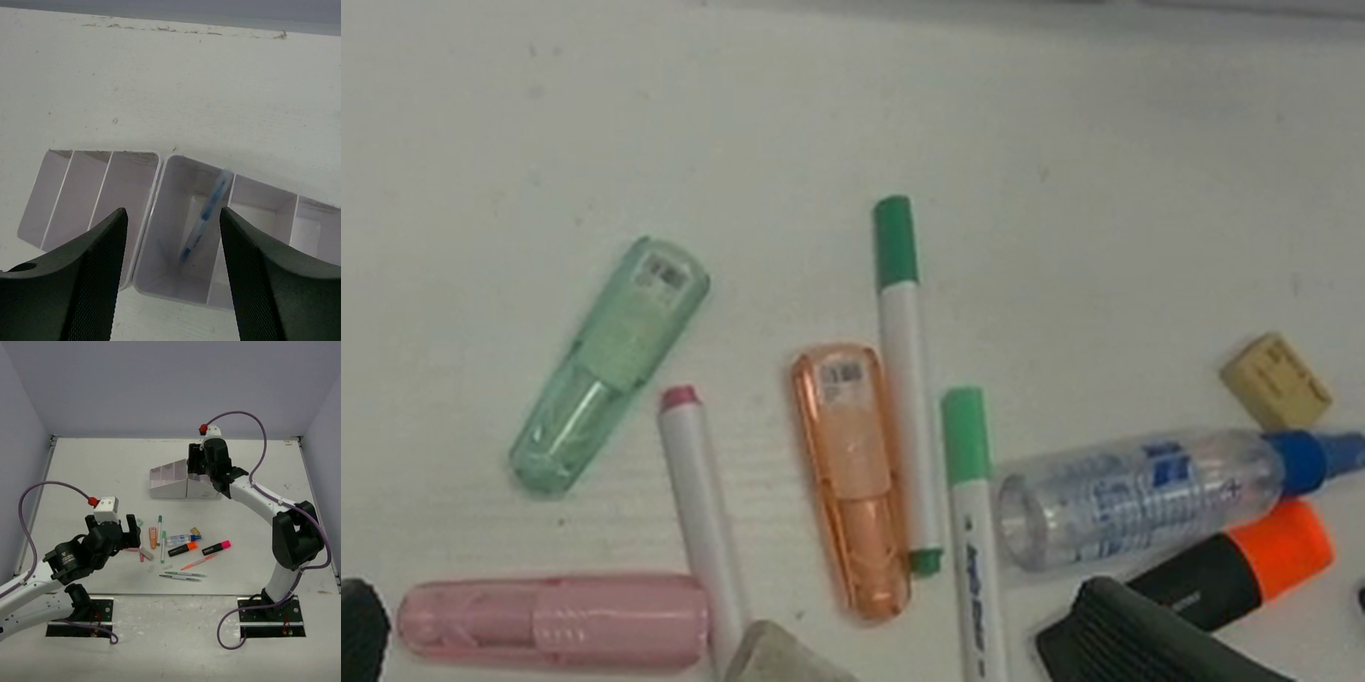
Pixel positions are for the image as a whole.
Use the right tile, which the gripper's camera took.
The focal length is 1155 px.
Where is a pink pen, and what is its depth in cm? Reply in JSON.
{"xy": [714, 559], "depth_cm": 33.8}
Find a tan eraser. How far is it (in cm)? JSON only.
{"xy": [1281, 379], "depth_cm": 38.8}
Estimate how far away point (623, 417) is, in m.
0.35
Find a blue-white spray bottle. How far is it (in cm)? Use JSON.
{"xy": [1157, 494], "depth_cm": 35.4}
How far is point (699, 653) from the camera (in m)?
0.33
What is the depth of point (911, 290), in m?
0.37
